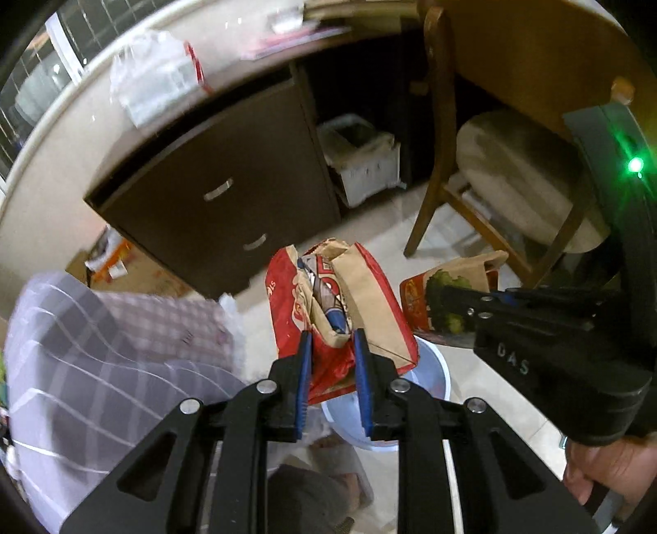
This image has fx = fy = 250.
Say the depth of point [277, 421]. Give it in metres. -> 0.06
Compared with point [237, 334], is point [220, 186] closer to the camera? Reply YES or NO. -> NO
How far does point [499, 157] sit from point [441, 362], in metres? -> 0.44
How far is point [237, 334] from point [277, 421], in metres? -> 0.42
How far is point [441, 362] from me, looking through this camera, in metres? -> 0.41
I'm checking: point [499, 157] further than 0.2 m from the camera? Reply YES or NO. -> YES
